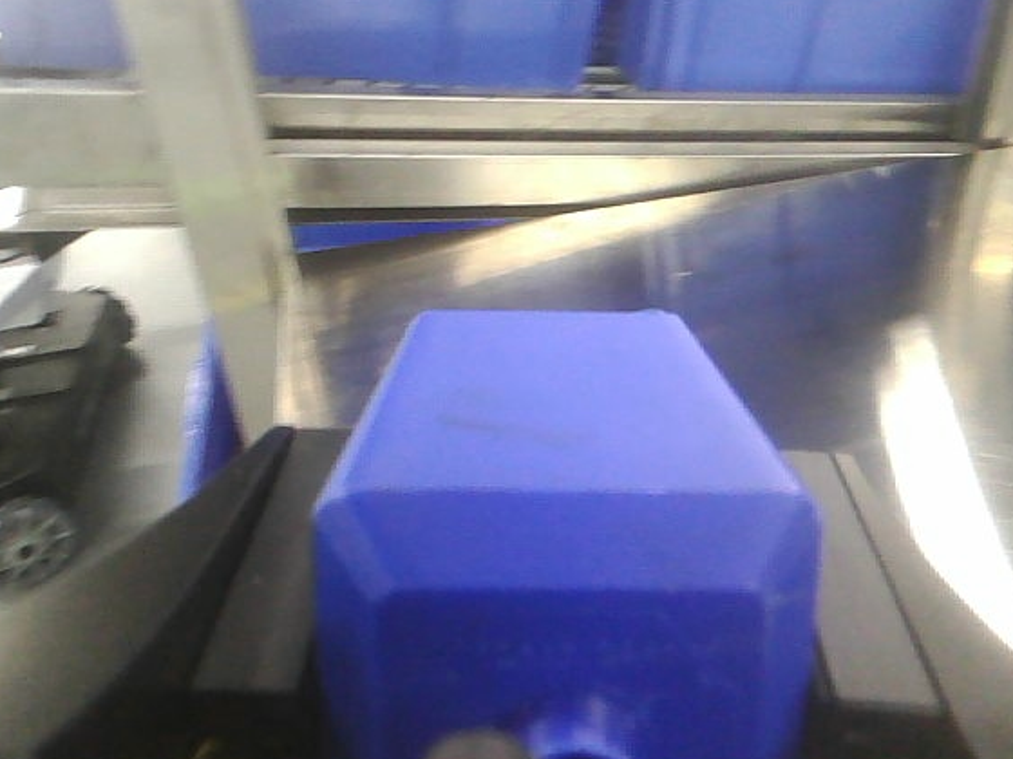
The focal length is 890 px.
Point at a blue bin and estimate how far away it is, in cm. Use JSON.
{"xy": [568, 541], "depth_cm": 7.1}
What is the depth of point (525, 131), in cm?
68.0
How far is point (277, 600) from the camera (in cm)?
8.2
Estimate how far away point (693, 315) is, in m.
0.546
